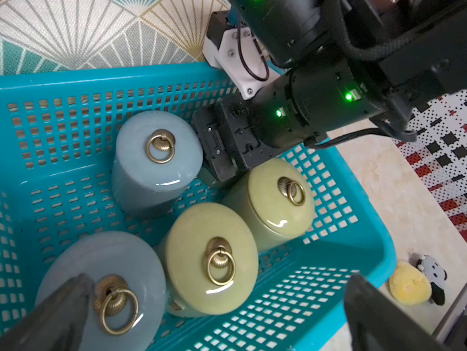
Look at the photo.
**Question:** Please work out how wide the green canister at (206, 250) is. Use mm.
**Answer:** around 79 mm

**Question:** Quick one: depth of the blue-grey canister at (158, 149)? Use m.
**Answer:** around 0.235 m

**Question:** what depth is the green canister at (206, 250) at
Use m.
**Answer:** around 0.207 m

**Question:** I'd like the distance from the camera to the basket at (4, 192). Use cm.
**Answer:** around 24.4 cm

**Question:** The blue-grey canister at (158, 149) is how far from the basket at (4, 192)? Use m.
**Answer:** around 0.148 m

